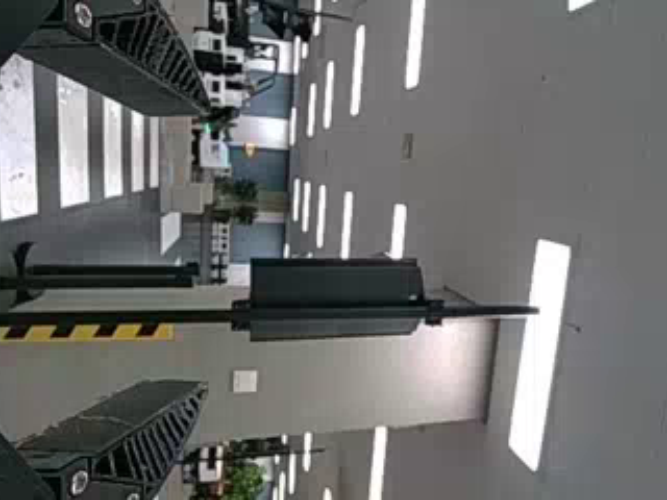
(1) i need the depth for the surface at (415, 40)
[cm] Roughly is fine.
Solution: around 420 centimetres
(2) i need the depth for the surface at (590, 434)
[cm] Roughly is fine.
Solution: around 197 centimetres
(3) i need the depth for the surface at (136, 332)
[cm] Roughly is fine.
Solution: around 230 centimetres
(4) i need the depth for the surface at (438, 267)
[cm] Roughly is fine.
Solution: around 361 centimetres
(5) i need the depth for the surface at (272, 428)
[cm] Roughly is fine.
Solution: around 256 centimetres
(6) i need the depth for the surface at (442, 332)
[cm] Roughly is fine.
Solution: around 266 centimetres
